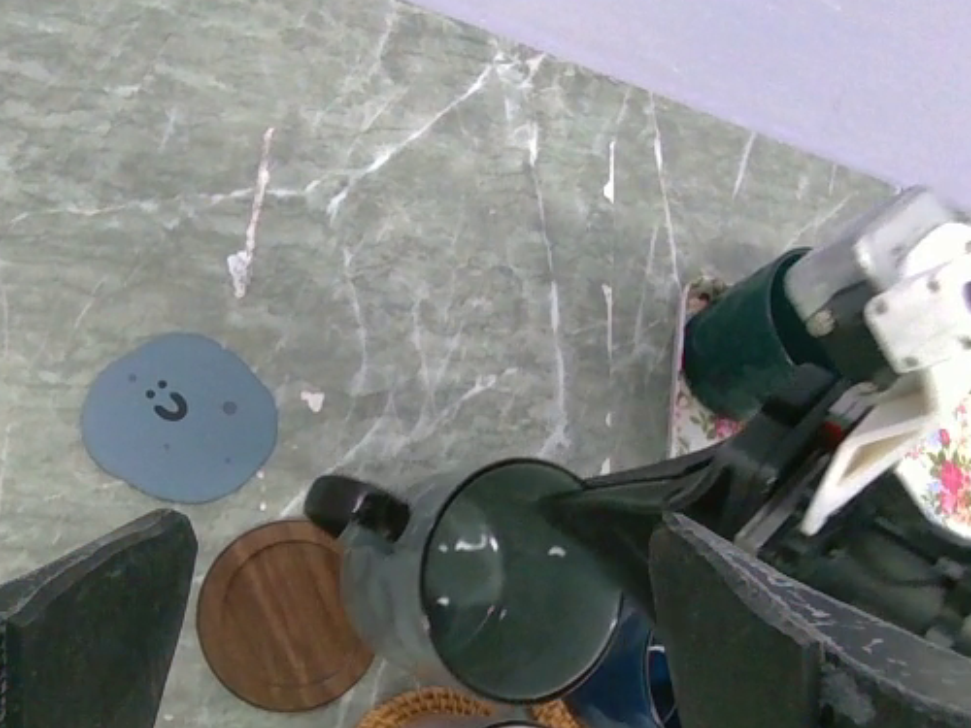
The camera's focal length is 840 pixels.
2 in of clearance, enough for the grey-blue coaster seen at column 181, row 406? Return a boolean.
False
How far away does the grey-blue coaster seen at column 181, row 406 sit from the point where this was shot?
16.0 in.
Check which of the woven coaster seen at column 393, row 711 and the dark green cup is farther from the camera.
The dark green cup.
